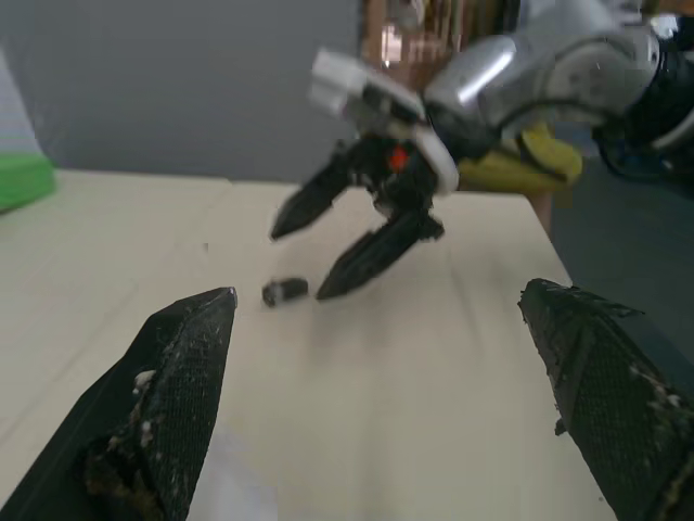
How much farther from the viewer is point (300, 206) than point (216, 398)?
19.6 centimetres

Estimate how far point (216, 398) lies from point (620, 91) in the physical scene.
27.9 centimetres

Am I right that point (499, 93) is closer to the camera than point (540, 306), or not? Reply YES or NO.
NO

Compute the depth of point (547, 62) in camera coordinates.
24.4 centimetres

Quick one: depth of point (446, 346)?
30.6 centimetres

